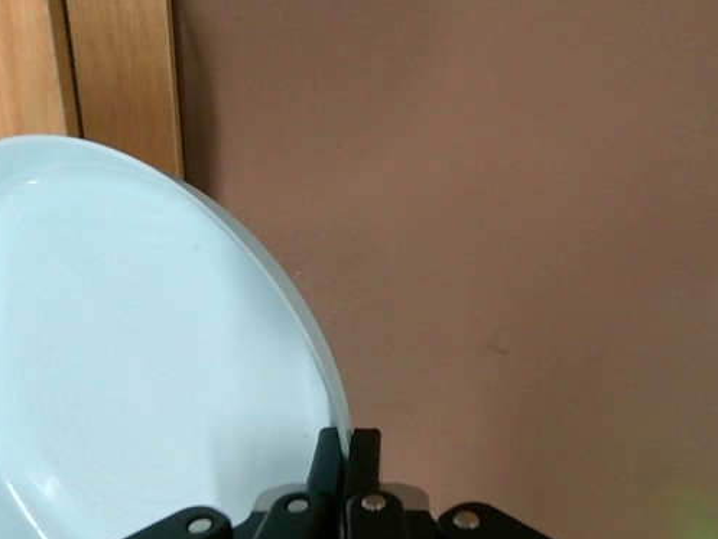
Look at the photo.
nearer to lens (the pale blue plate at [110, 369] / the brown table at [571, 194])	pale blue plate
dist the pale blue plate at [110, 369] to the brown table at [571, 194] (centimetres)	34.8
point [645, 331] depth from viewpoint (centimetres)	45.7
point [113, 520] distance from lens (centimetres)	19.5
